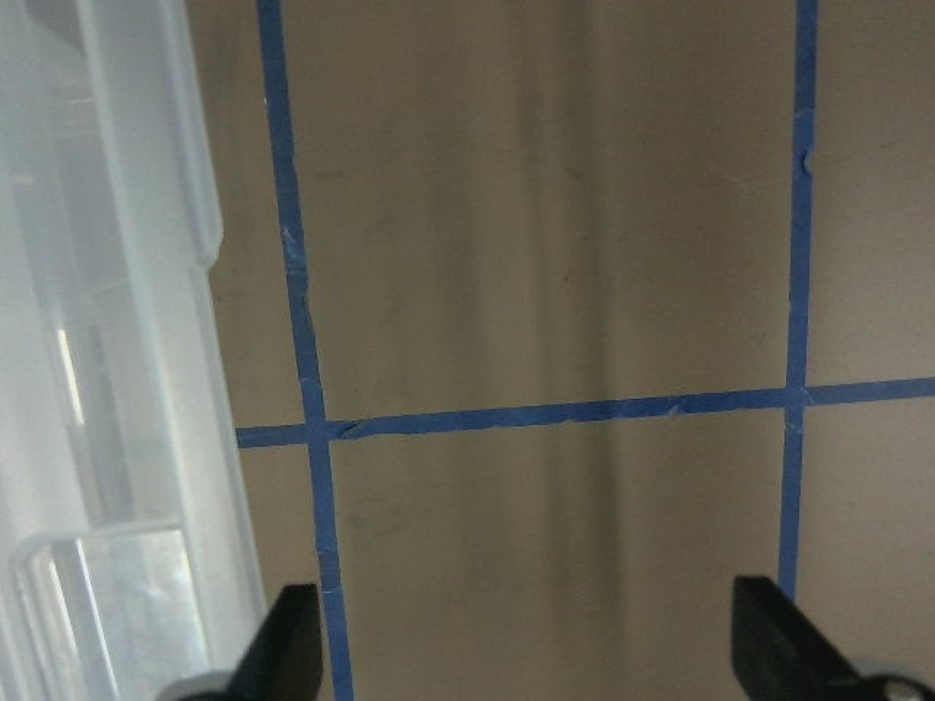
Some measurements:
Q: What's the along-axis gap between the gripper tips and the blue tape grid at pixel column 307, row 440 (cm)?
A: Approx. 16.7 cm
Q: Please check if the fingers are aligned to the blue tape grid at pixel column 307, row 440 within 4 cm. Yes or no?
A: No
